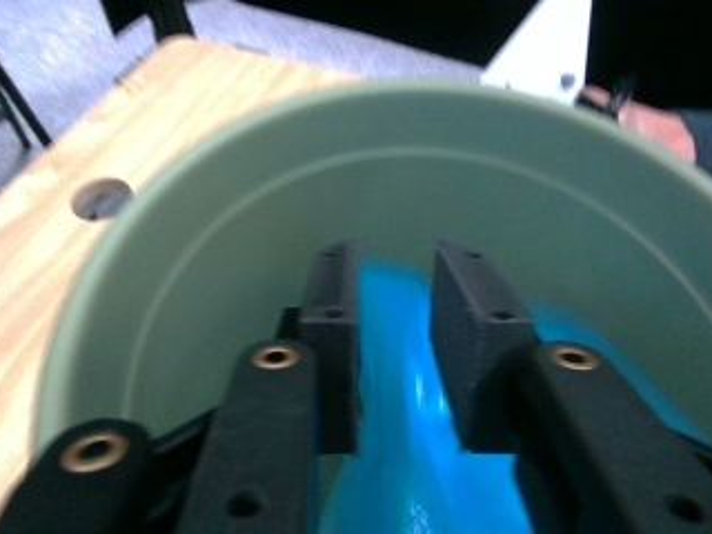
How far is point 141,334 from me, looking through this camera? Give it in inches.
6.2 in
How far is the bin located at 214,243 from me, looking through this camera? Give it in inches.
7.4 in
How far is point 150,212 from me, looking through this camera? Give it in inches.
6.1 in
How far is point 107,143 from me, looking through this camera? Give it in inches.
17.8 in
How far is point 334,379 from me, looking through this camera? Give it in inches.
3.1 in
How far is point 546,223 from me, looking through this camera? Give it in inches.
8.3 in
